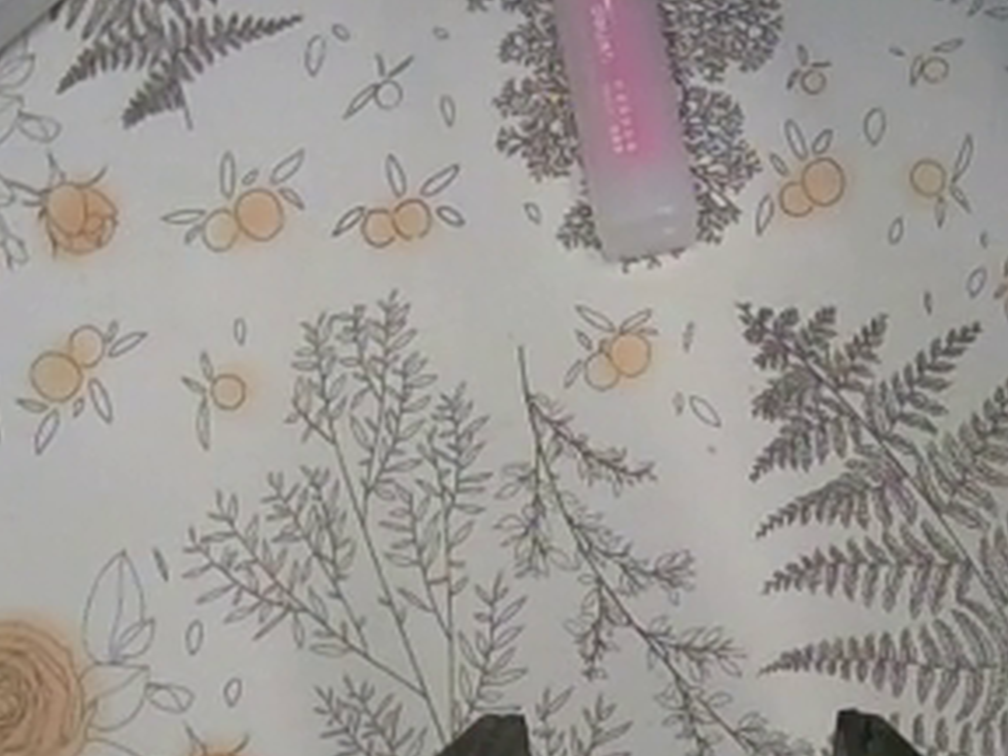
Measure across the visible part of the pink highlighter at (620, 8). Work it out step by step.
True size ≈ 2.2 cm
Opposite edges: (559, 20), (655, 2)
Apparent size = sqrt((655 - 559)^2 + (20 - 2)^2) = 98 px
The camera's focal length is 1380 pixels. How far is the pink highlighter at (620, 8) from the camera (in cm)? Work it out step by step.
Distance = focal length * true size / apparent size = 1380 * 2.2 / 98 = 31.0 cm
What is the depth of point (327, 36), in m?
0.328
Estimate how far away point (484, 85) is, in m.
0.324
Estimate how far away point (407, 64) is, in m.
0.326
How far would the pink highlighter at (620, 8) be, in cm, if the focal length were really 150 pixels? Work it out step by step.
Distance = focal length * true size / apparent size = 150 * 2.2 / 98 = 3.4 cm
